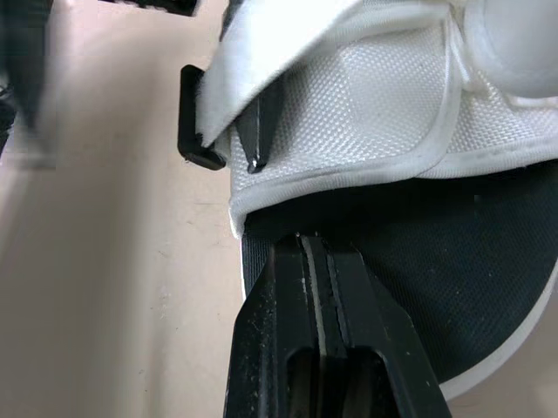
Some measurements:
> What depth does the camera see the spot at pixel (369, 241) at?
Approximately 9.9 centimetres
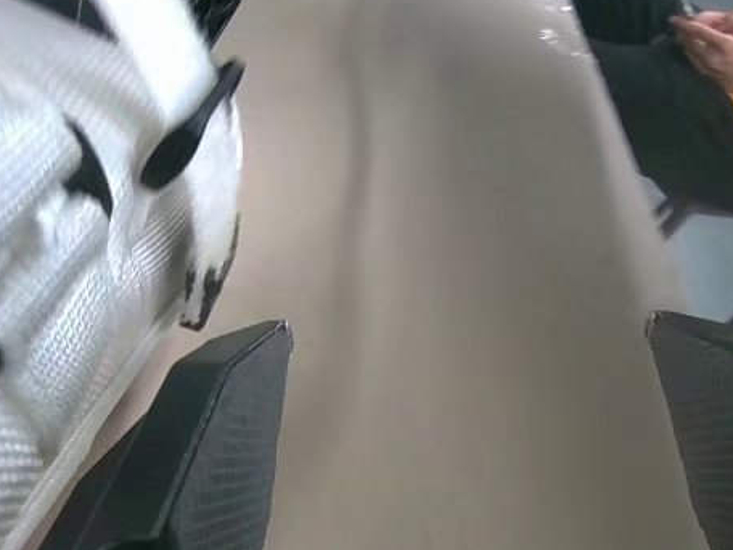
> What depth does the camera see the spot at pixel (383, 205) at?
Approximately 18.9 centimetres
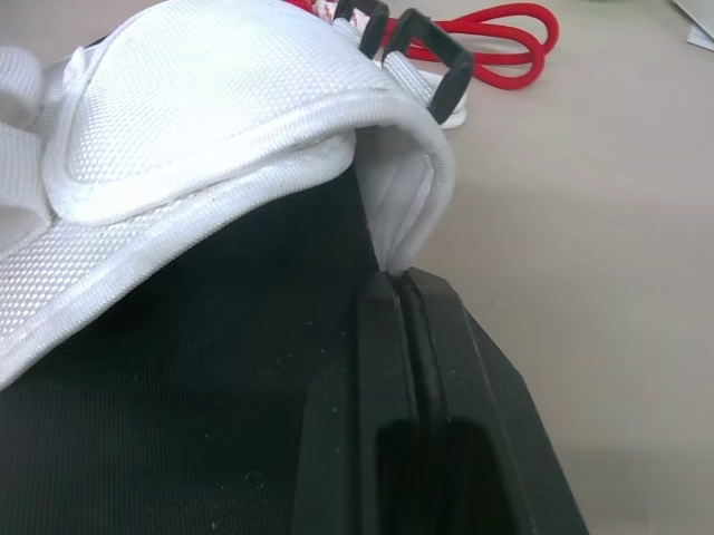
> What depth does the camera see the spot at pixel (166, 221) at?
Approximately 7.2 centimetres
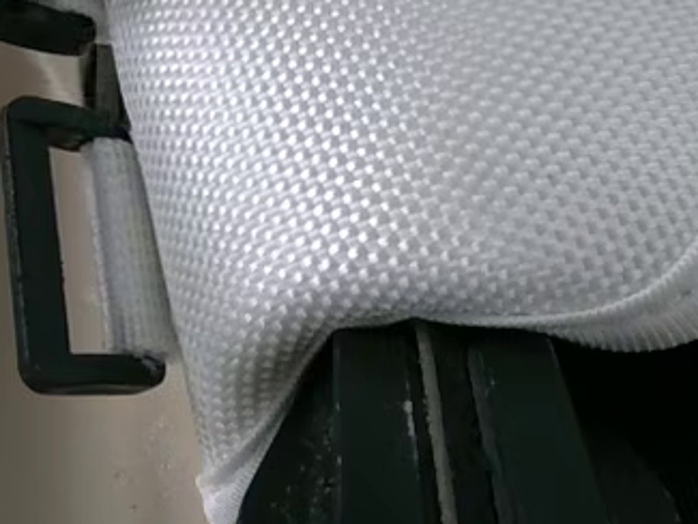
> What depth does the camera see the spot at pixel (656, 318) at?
Approximately 7.1 centimetres
